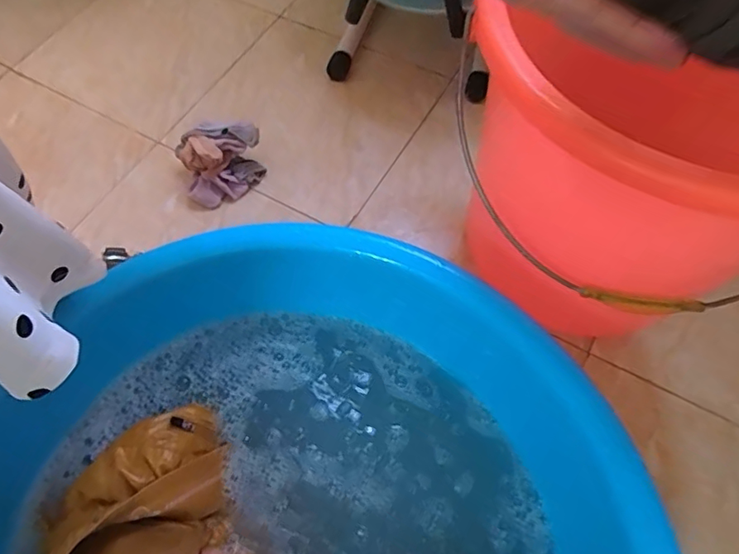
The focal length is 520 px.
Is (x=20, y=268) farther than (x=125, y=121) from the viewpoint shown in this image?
No

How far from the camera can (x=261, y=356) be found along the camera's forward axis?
1.546ft

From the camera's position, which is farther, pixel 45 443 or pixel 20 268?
pixel 45 443

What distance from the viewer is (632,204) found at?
14.32 inches

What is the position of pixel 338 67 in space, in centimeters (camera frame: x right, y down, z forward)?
(-4.6, -29.8, 73.8)

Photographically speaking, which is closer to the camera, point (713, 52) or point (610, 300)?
point (713, 52)

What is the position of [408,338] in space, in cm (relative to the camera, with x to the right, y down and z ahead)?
(3.5, 5.6, 47.6)

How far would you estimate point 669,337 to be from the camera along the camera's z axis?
568 millimetres

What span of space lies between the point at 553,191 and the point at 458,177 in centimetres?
26.8

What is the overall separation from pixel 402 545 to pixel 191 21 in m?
0.808

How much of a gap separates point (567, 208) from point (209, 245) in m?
0.286

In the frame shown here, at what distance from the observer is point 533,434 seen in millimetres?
419

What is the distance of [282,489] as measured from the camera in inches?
16.51

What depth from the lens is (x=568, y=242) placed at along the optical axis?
1.400 feet

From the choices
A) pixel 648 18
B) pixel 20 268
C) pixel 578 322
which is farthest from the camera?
pixel 578 322

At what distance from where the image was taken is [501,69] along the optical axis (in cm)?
33.8

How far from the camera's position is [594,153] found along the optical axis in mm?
308

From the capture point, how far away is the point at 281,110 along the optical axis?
72.4 cm

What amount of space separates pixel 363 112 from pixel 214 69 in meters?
0.245

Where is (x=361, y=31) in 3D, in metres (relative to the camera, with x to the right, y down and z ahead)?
(-0.014, -0.373, 0.791)

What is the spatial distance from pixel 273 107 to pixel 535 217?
441 mm

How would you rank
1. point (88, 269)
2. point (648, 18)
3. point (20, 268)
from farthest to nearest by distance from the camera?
point (88, 269) → point (20, 268) → point (648, 18)

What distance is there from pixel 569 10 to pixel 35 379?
0.325 metres
